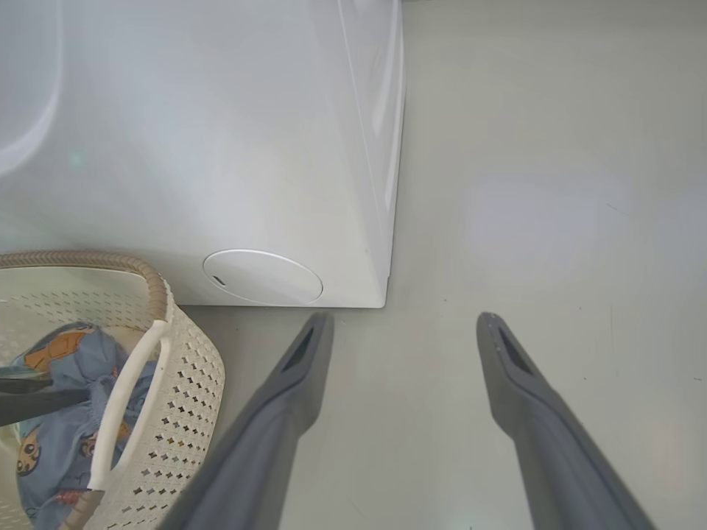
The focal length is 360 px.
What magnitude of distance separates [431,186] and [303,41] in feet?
1.27

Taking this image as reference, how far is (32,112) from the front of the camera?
20.3 cm

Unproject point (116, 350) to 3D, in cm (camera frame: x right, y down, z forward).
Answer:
(-23.1, 8.4, 37.9)

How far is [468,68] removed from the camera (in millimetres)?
649

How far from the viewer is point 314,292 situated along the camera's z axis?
13.32 inches

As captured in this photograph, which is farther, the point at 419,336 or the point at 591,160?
the point at 591,160

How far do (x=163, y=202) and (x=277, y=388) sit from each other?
0.21 metres

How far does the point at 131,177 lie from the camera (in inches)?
8.97

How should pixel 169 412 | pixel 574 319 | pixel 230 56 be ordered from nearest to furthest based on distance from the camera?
pixel 230 56 → pixel 169 412 → pixel 574 319

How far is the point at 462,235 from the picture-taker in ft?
1.50

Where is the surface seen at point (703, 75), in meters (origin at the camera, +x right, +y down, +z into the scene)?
(0.599, -0.328, 0.539)

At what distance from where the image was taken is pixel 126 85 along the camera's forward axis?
174 mm

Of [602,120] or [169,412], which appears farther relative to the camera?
[602,120]

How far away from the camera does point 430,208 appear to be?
49.0 cm

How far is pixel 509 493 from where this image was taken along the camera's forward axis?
298 millimetres

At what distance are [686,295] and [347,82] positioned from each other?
1.382 feet

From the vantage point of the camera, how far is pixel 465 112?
588mm

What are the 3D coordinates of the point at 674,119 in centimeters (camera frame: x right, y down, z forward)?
(49.5, -22.5, 49.7)

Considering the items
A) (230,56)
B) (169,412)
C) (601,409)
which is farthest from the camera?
(601,409)

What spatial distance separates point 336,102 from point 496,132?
0.46 meters

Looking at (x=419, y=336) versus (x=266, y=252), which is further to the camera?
(x=419, y=336)

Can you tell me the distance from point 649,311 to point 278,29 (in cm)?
43.0

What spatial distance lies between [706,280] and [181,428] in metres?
0.54
